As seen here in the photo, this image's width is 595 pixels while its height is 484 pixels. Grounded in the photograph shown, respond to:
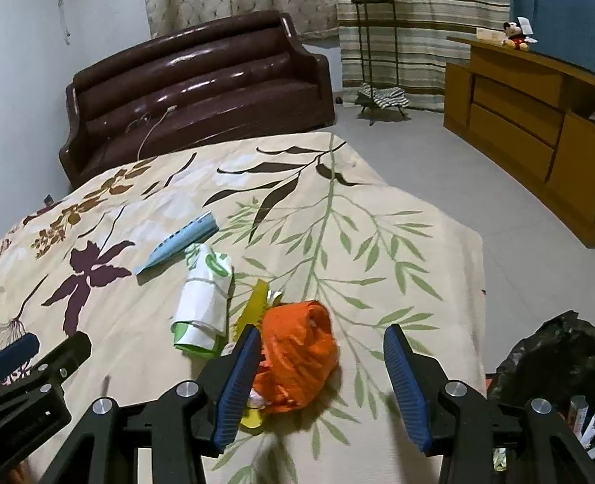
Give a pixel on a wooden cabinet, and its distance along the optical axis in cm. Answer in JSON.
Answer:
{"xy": [547, 114], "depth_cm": 88.9}

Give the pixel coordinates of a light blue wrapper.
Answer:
[180,244]

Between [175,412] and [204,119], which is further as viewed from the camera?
[204,119]

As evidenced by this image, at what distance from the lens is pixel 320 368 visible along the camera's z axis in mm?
129

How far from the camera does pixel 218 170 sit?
0.39 meters

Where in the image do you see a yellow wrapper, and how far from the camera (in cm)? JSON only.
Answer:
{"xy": [255, 306], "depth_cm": 16.5}

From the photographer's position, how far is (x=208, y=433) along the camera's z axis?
2.37 inches

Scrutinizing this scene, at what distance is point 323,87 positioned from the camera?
1.88 metres

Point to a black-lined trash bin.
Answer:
[586,401]

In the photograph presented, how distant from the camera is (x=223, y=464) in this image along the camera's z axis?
11.8cm

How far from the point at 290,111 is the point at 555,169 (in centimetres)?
161.3

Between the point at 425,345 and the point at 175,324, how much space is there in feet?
0.47

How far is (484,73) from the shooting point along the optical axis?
3.911 feet

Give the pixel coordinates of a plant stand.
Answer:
(374,0)

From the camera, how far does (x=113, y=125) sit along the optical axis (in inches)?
70.61

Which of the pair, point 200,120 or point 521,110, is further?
point 200,120

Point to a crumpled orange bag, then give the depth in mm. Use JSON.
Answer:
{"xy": [299, 357], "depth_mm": 126}

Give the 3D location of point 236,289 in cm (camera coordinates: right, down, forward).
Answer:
(-4.4, 3.3, 20.9)

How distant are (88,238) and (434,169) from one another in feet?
5.06

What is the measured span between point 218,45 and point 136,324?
2.43 meters

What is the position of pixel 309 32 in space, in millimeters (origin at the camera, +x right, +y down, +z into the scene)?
(59, -1798, 2116)

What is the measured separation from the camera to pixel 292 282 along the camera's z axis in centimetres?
20.4

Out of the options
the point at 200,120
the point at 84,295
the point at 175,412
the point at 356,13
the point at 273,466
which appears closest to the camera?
the point at 175,412
